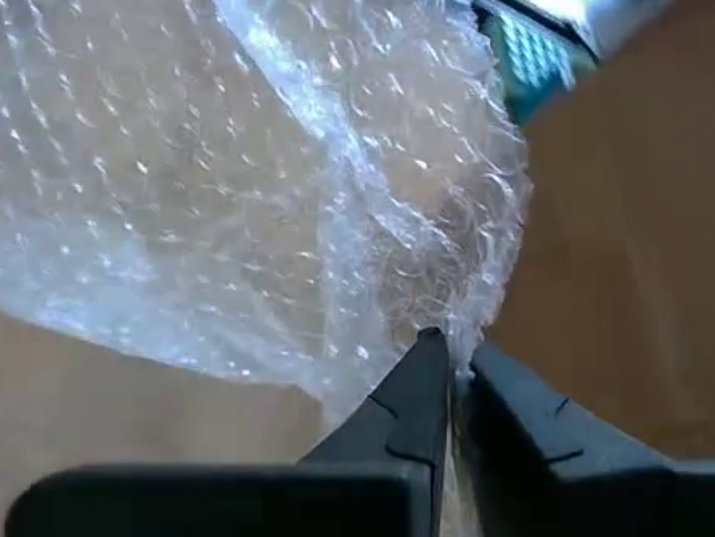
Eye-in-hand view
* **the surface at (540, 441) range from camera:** 6 centimetres
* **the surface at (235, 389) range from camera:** 26 centimetres
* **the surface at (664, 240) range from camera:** 22 centimetres
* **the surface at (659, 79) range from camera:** 22 centimetres
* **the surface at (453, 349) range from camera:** 9 centimetres
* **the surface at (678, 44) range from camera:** 21 centimetres
